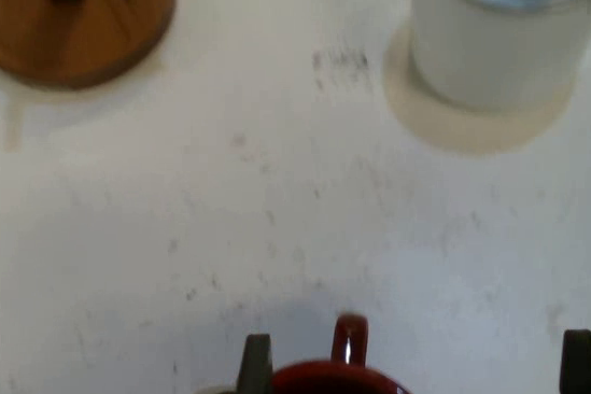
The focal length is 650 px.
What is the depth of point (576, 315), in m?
0.337
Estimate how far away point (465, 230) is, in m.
0.360
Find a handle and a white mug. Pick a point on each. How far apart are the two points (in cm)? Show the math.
Handle: at (350, 342), depth ≈ 33.9 cm
White mug: at (498, 45), depth ≈ 32.1 cm
Offset in the image plane ≈ 16.5 cm
Depth offset = 33.9 - 32.1 = 1.8 cm
Straight-line distance = sqrt(offset in the image plane^2 + depth offset^2) = sqrt(16.5^2 + 1.8^2) = 16.6 cm
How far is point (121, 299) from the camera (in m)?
0.376
